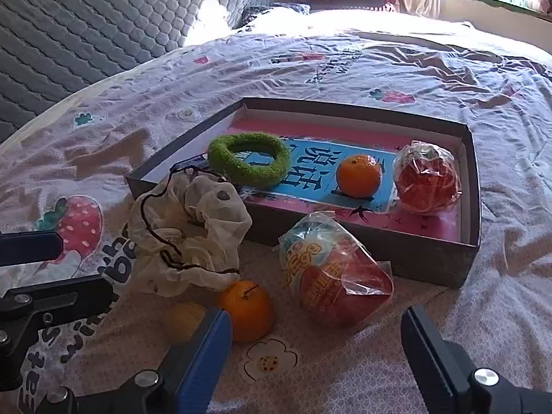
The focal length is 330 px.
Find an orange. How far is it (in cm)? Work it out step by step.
Location: (359, 173)
Edge pixels: (336, 175), (382, 175)
Apparent span = 382 - 336 = 46 px
Actual span: about 3.8 cm
Distance from the camera = focal length * actual span / apparent span = 330 * 3.8 / 46 = 27.3 cm
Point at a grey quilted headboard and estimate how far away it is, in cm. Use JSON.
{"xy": [91, 25], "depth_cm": 58.7}
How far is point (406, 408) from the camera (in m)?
0.15
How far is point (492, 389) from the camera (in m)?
0.07
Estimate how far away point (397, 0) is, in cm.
196.2
